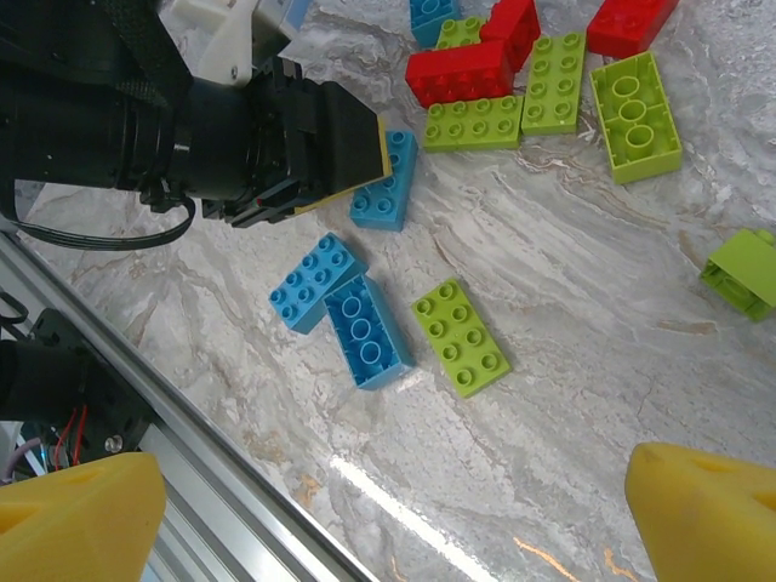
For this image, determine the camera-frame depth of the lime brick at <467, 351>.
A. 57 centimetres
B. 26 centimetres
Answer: B.
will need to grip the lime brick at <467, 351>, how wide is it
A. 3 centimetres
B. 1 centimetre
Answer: A.
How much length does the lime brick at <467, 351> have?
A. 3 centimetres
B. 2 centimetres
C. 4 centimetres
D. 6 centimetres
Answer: D.
